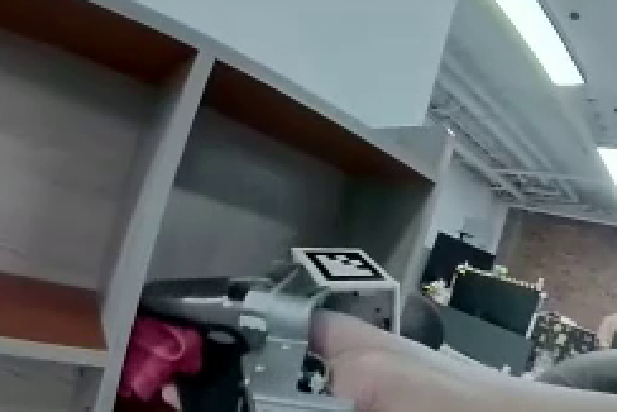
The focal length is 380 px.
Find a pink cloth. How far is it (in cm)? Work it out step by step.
Pixel: (165, 352)
Edges: (154, 399), (172, 325)
Size in the image = √((172 - 154)² + (399 - 325)²) = 76 px
Physical size ≈ 5.3 cm
Distance = focal length × physical size / size in the image = 380 × 5.3 / 76 = 26.5 cm
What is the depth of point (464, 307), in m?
2.57
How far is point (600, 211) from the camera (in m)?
4.30
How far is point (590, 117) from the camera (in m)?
2.89
